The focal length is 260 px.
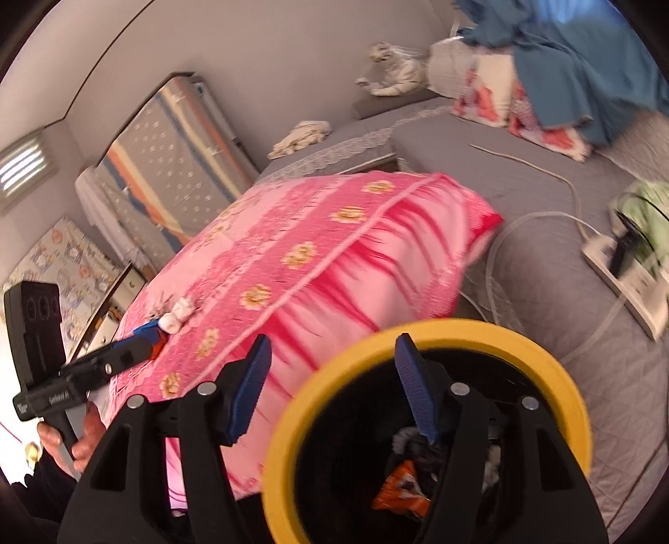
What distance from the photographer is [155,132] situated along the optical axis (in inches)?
62.39

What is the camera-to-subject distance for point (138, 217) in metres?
2.104

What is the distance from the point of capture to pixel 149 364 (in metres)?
0.345

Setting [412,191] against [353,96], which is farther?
[353,96]

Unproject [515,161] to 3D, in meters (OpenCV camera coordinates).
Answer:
(0.507, -0.309, 0.537)

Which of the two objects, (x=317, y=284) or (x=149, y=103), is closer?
(x=317, y=284)

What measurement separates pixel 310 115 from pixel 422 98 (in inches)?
39.77

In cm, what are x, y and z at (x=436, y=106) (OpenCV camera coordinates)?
(63.7, -102.8, 126.6)

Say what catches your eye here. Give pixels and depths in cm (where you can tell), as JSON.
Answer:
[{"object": "large pink flowered pillow", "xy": [335, 259], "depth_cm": 31.1}, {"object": "white power strip", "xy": [626, 279]}, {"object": "grey bedspread", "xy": [543, 314], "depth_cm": 29.3}, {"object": "toy tiger", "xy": [392, 79], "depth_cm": 162.3}, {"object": "orange snack wrapper", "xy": [401, 489]}]

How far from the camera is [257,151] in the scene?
224.7 centimetres

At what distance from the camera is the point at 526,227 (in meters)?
0.367

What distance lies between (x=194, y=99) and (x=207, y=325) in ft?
7.047

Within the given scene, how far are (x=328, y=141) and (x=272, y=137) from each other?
87.6 centimetres

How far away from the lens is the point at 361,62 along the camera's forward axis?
5.561 feet

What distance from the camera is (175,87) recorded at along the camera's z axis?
4.432 ft

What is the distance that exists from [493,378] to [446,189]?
295mm

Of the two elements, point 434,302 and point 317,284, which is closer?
point 317,284

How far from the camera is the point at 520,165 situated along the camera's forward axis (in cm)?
51.4
